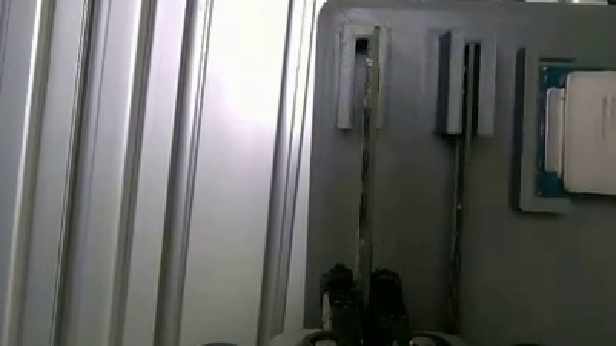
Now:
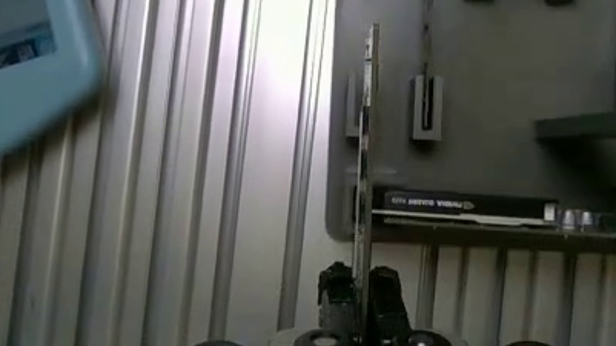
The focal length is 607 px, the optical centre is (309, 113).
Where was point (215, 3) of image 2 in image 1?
[121, 203]
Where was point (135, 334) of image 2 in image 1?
out of view
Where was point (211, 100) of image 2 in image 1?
out of view
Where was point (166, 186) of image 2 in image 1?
out of view
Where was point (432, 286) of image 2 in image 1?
out of view
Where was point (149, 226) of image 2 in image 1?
out of view
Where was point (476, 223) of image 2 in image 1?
out of view
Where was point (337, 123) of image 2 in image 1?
out of view
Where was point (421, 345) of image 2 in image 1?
on the gripper
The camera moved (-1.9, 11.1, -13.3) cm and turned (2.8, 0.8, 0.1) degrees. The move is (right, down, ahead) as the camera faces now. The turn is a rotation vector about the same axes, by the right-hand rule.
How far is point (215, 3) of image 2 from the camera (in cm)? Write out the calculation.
Same point in image 1: (121, 203)
Lens distortion: small
Corrected for the turn = (121, 203) rotated by (-2.8, -0.8, -0.1) degrees = (110, 234)
Parallax in y = 234 − 3 = 231 px
Pixels from centre = 234 − 113 = 121 px
Depth = (focal length × move down − pixels from centre × move ahead) / parallax = (607 × 11.1 − 121 × (-13.3)) / 231 = (6737.7 − (-1609.3)) / 231 = 8347 / 231 = 36.1 cm
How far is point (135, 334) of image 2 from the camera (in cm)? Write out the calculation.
Same point in image 1: out of view, so can't triangulate
Estimated depth ≈ 34.6 cm
